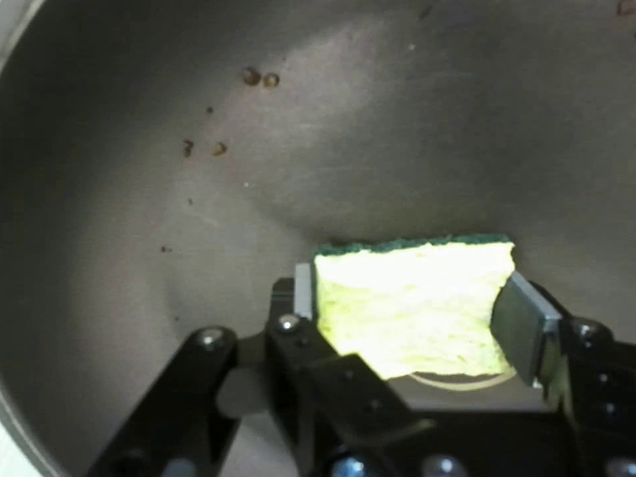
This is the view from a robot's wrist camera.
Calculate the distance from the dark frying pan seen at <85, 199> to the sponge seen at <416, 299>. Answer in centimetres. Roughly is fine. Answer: 11 centimetres.
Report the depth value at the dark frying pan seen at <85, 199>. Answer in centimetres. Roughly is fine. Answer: 16 centimetres.
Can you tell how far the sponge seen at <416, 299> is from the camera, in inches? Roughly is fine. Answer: 6 inches.
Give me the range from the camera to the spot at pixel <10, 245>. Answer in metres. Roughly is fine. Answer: 0.15 metres.
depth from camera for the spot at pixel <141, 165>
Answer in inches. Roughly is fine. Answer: 6 inches.
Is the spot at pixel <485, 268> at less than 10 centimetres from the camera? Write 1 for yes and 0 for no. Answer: 0
